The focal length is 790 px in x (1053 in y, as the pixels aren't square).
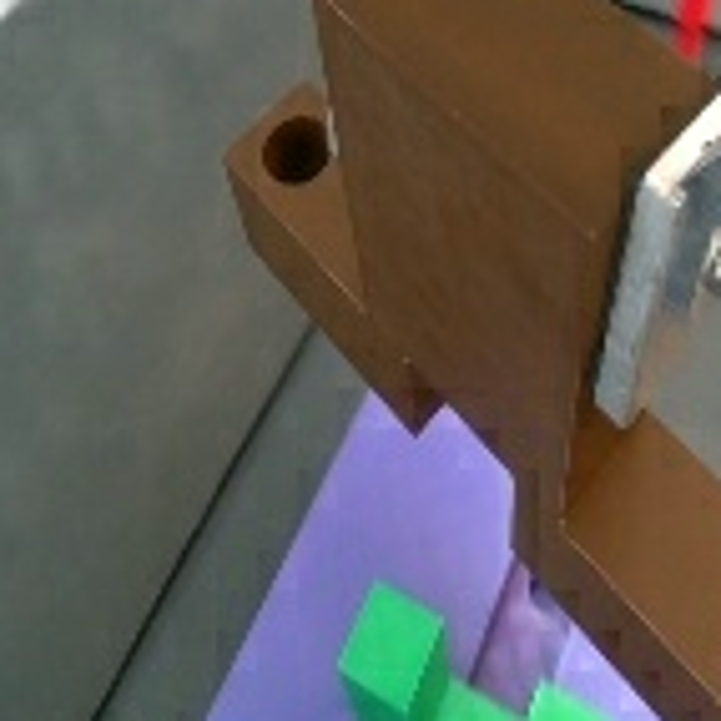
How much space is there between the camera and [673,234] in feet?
0.36

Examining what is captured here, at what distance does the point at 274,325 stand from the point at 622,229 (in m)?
0.39

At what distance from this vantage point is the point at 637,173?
0.387ft

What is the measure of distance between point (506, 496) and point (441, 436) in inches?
1.66

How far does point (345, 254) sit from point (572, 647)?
0.19 metres

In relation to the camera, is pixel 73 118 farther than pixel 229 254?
No

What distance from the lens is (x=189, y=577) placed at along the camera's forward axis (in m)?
0.45

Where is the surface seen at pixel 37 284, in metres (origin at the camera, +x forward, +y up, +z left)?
(0.420, 0.029, 0.163)

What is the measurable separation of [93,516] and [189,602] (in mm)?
61

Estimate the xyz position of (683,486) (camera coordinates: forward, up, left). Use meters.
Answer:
(0.176, -0.022, -0.075)

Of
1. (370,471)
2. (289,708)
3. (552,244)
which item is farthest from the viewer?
(370,471)

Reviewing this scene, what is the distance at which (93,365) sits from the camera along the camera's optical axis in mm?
432

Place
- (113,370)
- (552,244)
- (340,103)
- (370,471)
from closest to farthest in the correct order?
(552,244)
(340,103)
(370,471)
(113,370)

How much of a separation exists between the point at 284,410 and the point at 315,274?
26.9 cm

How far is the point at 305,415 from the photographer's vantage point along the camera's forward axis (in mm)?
485

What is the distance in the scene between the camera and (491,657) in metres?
0.36

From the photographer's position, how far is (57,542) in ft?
1.35

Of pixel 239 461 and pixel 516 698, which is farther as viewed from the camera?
pixel 239 461

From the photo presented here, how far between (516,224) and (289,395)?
0.37m

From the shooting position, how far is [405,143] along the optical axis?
0.471ft

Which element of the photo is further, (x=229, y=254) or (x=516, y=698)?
(x=229, y=254)

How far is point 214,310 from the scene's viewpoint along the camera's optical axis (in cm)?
47.3

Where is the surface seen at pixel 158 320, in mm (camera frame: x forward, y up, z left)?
(454, 17, 111)
